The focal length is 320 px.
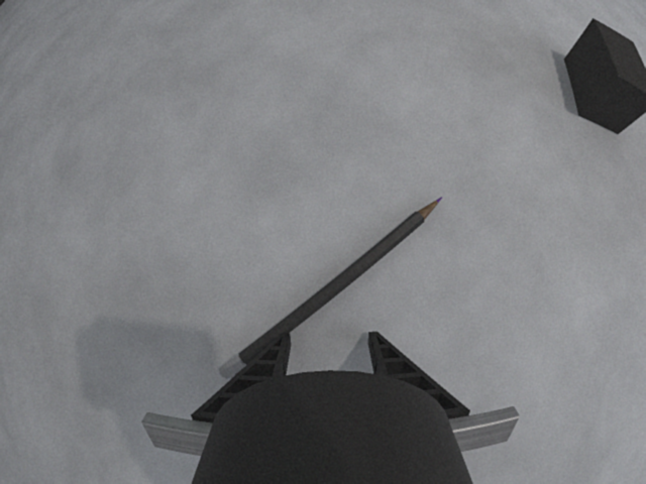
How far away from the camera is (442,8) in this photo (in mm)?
193

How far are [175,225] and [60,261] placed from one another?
107 millimetres

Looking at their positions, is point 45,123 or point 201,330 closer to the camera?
point 201,330

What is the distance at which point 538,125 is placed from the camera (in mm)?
166

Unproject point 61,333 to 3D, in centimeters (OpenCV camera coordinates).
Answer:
(-18.4, 6.4, 16.1)

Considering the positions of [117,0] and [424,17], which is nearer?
[424,17]

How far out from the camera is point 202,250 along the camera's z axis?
165 mm

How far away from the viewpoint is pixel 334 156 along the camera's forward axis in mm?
170

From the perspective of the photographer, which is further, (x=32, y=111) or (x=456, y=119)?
(x=32, y=111)

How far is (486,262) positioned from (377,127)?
97mm

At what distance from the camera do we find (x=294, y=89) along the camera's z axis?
182 millimetres

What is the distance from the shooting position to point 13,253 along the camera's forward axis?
0.179 meters

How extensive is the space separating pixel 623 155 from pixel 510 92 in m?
0.109

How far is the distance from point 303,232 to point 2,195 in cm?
31.4

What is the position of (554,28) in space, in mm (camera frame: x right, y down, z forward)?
(212, -196, 186)

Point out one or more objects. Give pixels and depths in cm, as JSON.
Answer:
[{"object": "pencil", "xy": [329, 290], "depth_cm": 14.8}, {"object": "box", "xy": [607, 78], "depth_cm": 12.6}]

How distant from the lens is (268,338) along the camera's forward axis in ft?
0.478

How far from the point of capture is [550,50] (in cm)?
18.0
